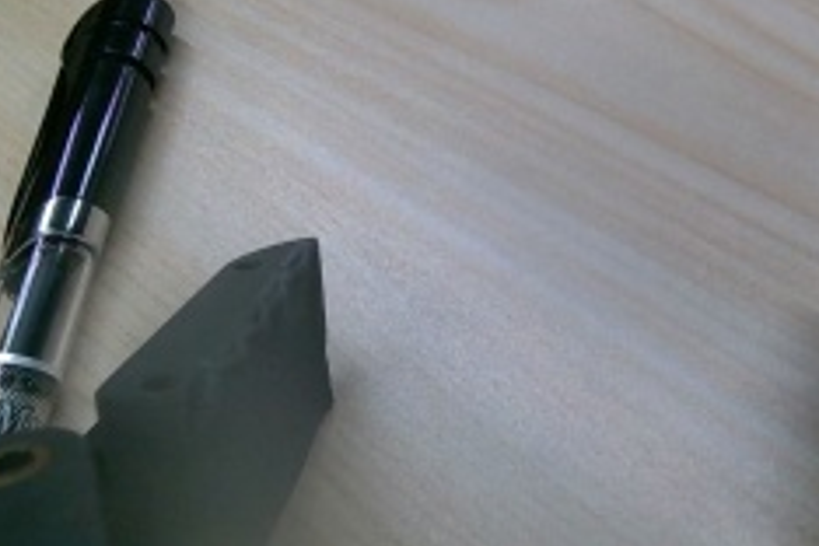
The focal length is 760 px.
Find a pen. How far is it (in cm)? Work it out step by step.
Position in the image: (75, 180)
Endpoints: (4, 227), (96, 260)
Apparent size = √((96 − 4)² + (260 − 227)²) = 98 px
Real size ≈ 1.4 cm
Distance from the camera = focal length × real size / apparent size = 760 × 1.4 / 98 = 10.9 cm
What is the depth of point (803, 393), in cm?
10.4
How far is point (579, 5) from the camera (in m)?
0.142
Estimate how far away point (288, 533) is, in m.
0.095
